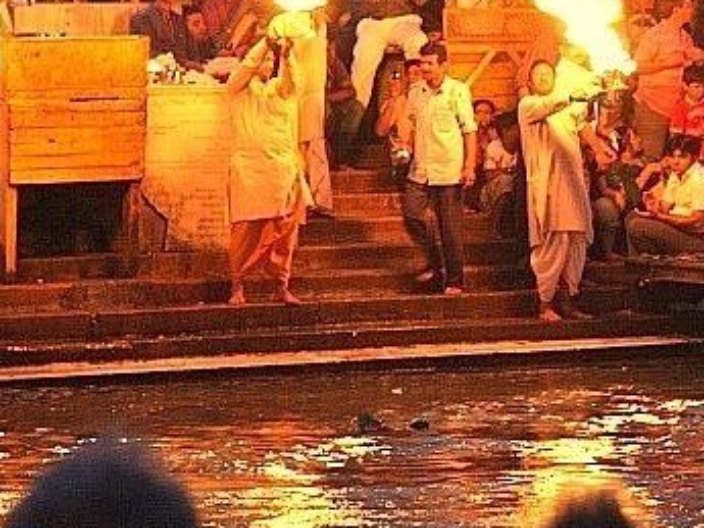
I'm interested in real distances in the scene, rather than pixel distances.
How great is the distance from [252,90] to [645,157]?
10.7 feet

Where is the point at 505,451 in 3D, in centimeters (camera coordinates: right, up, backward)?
(74, -91, -1572)

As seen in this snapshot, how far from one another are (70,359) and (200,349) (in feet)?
2.82

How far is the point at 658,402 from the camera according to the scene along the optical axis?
711 inches

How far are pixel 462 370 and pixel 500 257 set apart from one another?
7.07ft

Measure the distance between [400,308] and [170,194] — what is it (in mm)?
1763

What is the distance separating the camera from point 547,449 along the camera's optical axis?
1578cm

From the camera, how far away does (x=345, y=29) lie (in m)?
23.2

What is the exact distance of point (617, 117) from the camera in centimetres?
2273

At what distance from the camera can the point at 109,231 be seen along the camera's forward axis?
21.7 meters

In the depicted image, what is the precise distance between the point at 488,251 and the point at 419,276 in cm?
80

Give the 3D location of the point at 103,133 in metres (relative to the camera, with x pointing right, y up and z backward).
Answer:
(-1.63, 0.86, -21.26)

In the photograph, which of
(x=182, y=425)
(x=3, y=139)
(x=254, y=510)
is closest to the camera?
(x=254, y=510)

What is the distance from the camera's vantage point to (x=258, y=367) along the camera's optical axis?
20.0 metres

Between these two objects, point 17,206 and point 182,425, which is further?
point 17,206

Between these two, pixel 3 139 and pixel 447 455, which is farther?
pixel 3 139

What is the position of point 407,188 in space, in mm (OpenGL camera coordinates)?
(367, 503, -21580)

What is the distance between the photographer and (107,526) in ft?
11.3

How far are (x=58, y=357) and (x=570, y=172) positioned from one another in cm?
379

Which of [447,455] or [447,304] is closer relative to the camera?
[447,455]

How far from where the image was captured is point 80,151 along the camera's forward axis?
2120 centimetres

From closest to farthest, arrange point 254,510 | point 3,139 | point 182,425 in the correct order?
point 254,510 → point 182,425 → point 3,139

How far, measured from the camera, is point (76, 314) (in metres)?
20.5
